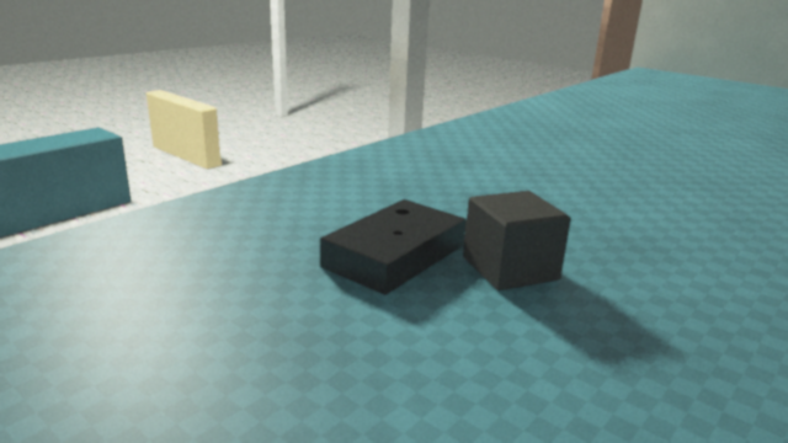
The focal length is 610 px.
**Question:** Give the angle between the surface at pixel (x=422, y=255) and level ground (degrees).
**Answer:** 90 degrees

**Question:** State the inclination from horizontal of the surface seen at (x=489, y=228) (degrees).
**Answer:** 90 degrees

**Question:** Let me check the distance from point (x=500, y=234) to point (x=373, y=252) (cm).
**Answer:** 6 centimetres

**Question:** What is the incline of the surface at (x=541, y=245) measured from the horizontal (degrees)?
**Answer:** 90 degrees

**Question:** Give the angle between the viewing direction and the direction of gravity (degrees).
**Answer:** 66 degrees

